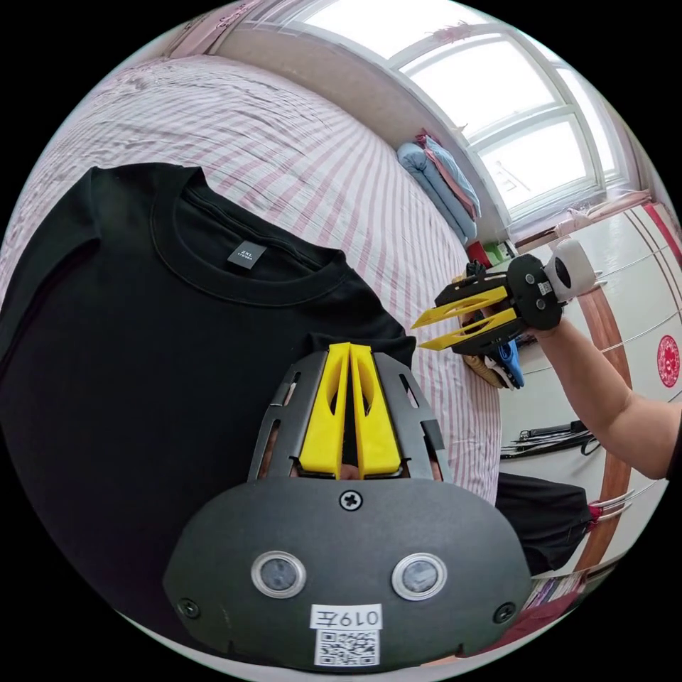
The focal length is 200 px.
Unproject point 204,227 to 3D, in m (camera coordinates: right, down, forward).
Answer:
(-0.131, -0.112, 0.141)

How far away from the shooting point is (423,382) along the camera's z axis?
0.304 metres

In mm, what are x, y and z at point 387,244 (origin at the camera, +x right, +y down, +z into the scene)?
(84, -196, 351)

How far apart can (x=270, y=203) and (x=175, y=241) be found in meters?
0.129

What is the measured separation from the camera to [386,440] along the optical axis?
0.226 feet

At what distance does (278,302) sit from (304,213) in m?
0.151

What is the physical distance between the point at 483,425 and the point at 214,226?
67.3 centimetres

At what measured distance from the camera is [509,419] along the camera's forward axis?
98.4 centimetres

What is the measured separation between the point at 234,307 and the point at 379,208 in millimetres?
401

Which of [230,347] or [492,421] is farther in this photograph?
[492,421]

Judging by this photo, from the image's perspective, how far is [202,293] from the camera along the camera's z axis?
134 millimetres

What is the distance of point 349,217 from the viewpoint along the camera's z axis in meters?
0.298

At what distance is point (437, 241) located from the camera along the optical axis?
581mm

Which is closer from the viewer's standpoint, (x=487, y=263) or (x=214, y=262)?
(x=214, y=262)

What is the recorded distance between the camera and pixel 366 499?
4.6 cm

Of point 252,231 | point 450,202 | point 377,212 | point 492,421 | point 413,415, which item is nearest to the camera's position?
point 413,415

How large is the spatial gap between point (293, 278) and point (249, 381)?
10.7cm

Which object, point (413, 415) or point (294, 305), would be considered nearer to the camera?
point (413, 415)

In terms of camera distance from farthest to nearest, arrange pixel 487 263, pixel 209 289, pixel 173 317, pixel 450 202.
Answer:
1. pixel 487 263
2. pixel 450 202
3. pixel 209 289
4. pixel 173 317

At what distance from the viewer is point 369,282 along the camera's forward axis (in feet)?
0.937

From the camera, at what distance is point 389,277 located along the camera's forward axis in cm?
32.4

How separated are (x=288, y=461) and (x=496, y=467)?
76.8 cm

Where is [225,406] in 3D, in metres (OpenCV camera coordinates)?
(-0.087, 0.043, 0.129)
